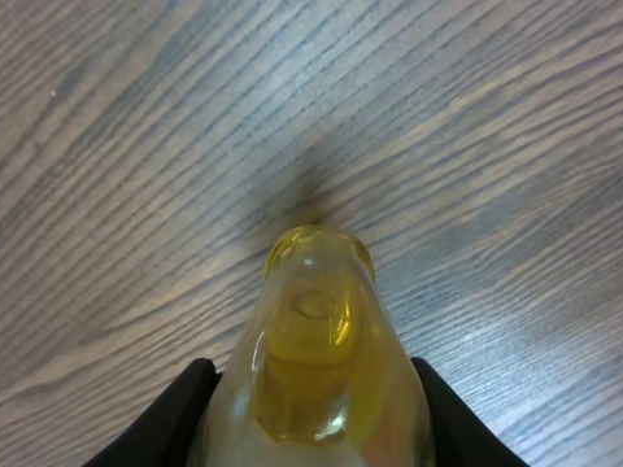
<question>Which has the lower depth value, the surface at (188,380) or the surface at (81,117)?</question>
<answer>The surface at (188,380) is nearer.</answer>
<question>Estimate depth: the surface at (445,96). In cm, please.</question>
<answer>Depth: 20.5 cm.</answer>
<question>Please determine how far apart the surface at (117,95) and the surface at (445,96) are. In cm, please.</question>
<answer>It's about 16.3 cm.</answer>
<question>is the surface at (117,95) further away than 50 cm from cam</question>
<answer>no</answer>
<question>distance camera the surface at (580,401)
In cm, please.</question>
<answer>23.6 cm or so.</answer>
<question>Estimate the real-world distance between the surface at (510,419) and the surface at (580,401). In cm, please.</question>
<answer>approx 3.9 cm</answer>
